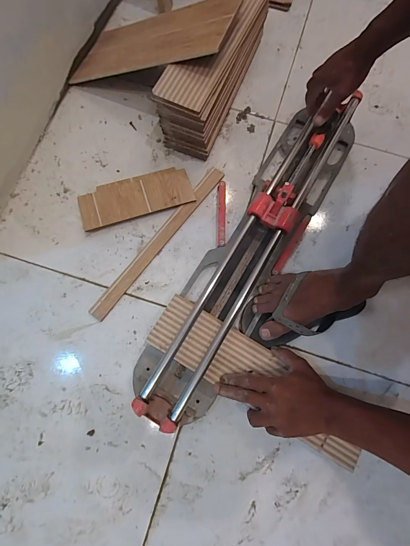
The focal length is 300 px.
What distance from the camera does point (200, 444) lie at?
0.50 metres

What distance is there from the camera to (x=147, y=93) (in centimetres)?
70.4

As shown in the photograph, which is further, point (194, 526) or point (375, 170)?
point (375, 170)

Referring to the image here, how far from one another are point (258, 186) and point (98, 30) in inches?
22.22

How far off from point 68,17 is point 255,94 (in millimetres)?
451

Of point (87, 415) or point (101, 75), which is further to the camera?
point (101, 75)

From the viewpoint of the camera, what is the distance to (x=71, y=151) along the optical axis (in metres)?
0.66

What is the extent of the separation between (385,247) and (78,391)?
52.1 centimetres

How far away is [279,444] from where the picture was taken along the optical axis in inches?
19.88

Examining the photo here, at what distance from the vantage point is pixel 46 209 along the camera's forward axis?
0.61 meters

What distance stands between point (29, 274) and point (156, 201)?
288 millimetres

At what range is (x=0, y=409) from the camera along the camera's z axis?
1.665ft

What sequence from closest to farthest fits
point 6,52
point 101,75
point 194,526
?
point 194,526 < point 6,52 < point 101,75

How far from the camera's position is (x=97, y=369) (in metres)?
0.53

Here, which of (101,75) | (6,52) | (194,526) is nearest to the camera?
(194,526)

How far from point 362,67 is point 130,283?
1.824 feet

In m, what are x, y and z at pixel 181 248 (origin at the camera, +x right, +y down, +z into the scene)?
(-0.048, -0.049, 0.599)

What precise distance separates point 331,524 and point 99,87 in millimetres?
986

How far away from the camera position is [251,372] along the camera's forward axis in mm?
510

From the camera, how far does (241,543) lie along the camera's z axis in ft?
1.53

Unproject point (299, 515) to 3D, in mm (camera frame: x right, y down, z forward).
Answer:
(152, 393, 479)

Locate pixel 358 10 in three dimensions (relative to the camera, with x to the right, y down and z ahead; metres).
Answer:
(0.435, -0.742, 0.835)

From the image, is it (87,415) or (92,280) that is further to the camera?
(92,280)
